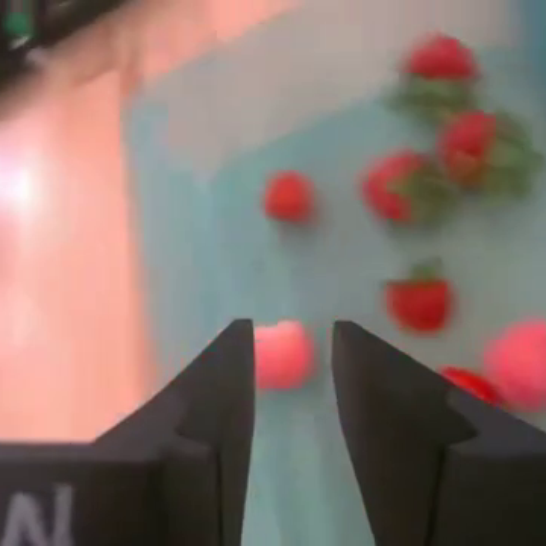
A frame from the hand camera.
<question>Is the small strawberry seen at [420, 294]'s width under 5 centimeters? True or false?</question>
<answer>true</answer>
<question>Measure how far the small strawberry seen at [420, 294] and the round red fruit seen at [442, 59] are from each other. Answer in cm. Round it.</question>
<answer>about 11 centimeters</answer>
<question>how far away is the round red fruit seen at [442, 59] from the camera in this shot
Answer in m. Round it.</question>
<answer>about 0.23 meters</answer>
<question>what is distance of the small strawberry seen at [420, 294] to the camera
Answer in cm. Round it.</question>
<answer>about 21 centimeters</answer>
